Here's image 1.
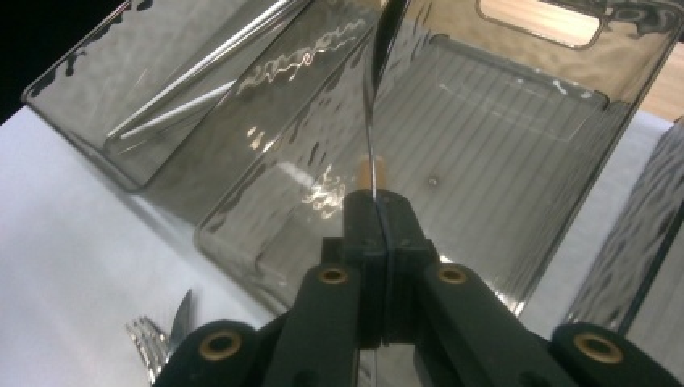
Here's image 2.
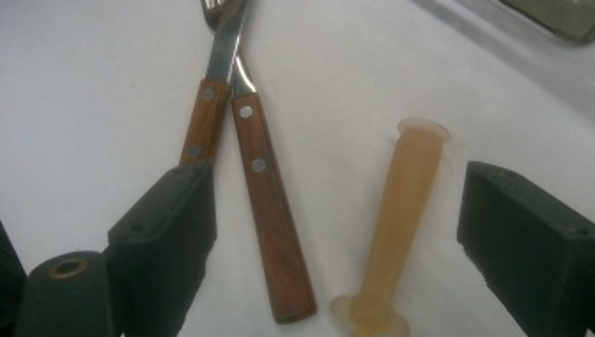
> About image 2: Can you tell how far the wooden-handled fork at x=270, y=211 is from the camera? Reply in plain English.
0.154 meters.
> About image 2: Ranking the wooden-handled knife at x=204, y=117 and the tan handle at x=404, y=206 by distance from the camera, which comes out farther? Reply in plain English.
Farther: the wooden-handled knife
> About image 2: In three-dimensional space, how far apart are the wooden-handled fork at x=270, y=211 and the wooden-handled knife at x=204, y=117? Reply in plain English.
My estimate is 0.053 meters.
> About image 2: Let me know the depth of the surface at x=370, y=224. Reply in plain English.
That's 0.155 meters.
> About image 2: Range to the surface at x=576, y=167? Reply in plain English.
Roughly 0.149 meters from the viewpoint.
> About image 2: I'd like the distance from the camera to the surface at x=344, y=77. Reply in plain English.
0.180 meters from the camera.
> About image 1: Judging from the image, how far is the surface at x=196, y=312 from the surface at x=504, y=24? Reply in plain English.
About 0.313 meters.
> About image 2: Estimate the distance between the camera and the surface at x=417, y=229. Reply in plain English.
Depth: 0.151 meters.
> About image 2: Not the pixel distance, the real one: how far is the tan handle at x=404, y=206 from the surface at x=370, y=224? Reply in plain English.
That's roughly 0.016 meters.
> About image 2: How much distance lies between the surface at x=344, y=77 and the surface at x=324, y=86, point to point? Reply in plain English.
Straight line: 0.010 meters.
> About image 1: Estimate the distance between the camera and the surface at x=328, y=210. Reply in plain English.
I'd say 0.263 meters.
